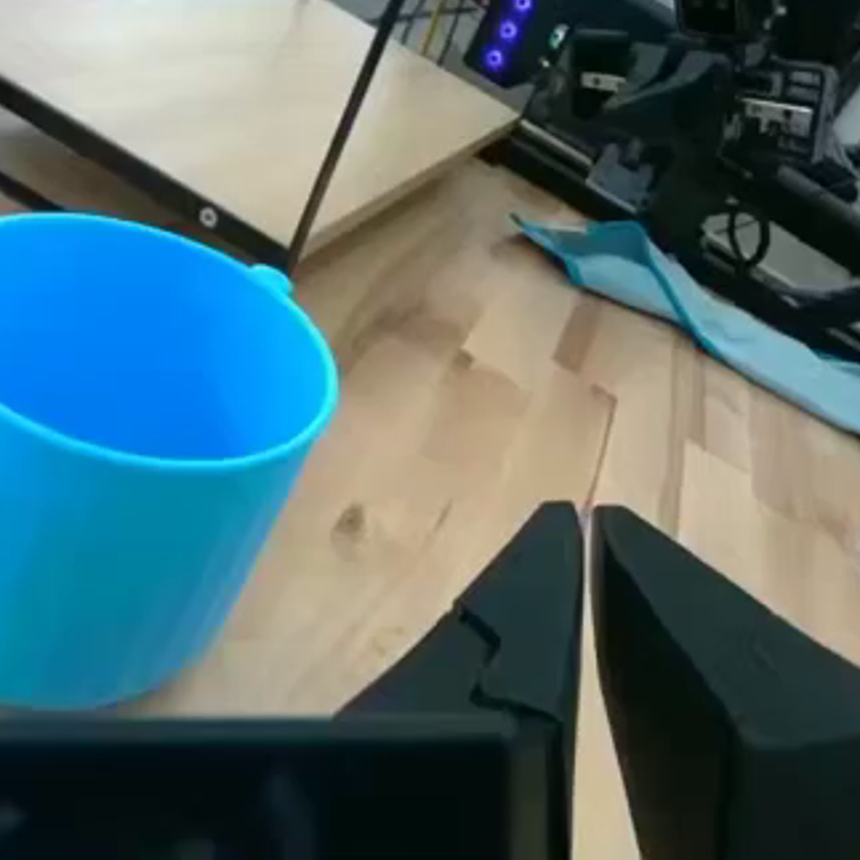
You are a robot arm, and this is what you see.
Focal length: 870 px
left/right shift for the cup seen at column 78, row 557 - 0.087 m left
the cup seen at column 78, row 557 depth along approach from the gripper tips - 0.038 m
